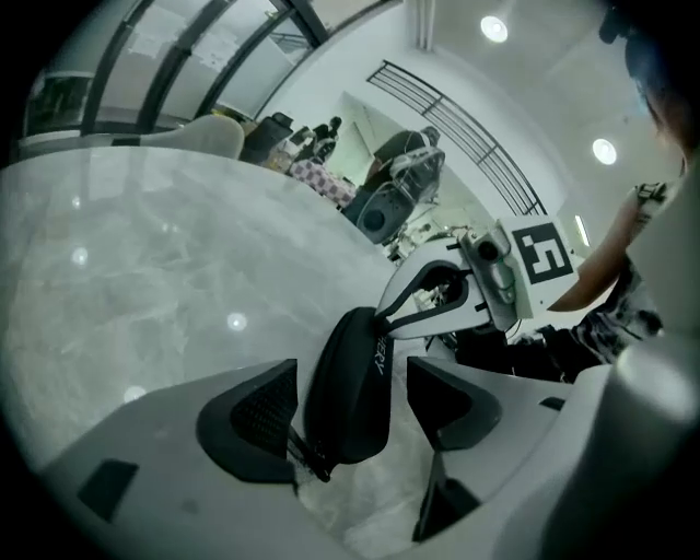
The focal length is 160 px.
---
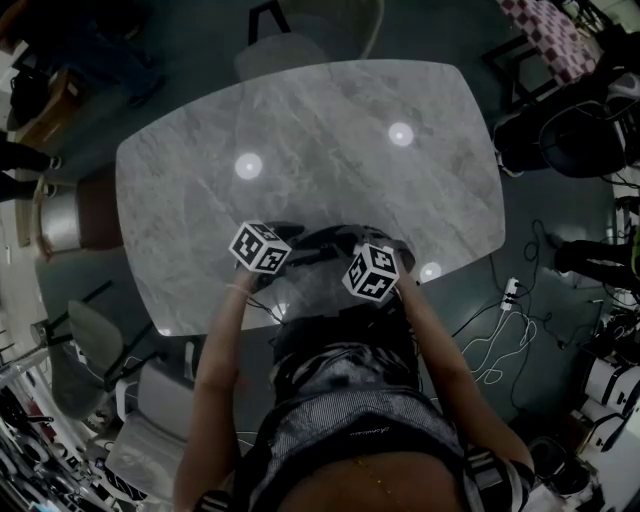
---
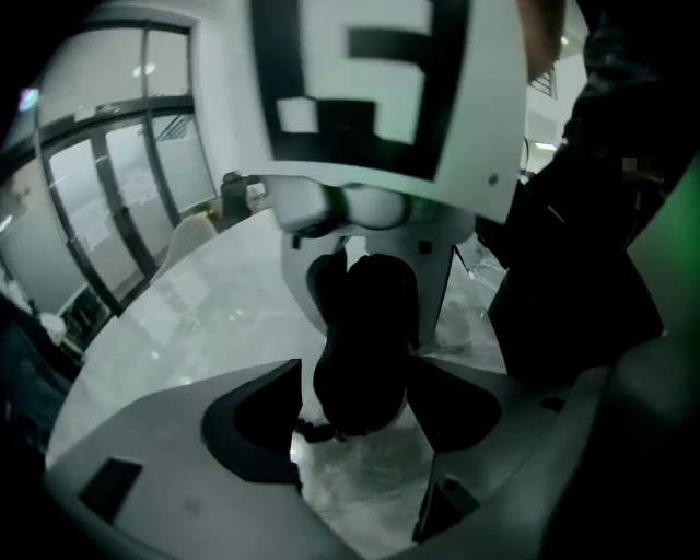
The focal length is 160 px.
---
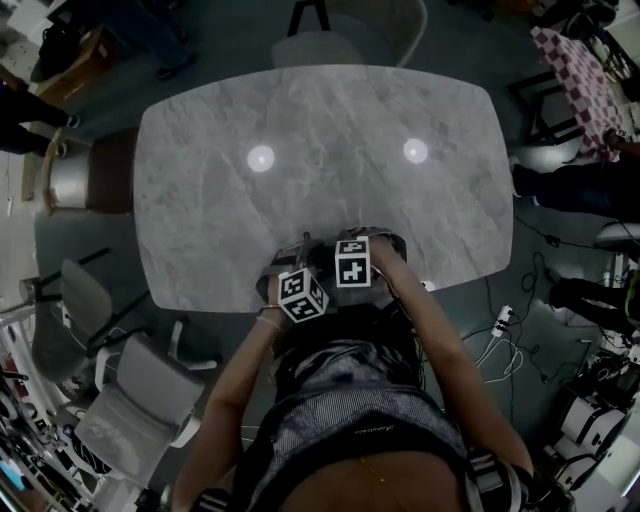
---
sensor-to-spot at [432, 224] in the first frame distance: 384.2 cm
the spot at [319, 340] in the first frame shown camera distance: 17.1 cm
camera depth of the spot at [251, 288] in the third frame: 21.9 cm
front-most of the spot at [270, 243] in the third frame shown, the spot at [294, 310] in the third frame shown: the spot at [294, 310] in the third frame shown
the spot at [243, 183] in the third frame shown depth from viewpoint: 185.6 cm
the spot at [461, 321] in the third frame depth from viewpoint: 16.7 cm
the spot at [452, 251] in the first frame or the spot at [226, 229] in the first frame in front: the spot at [452, 251] in the first frame
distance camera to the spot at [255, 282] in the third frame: 22.7 cm
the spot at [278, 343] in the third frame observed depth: 15.1 cm
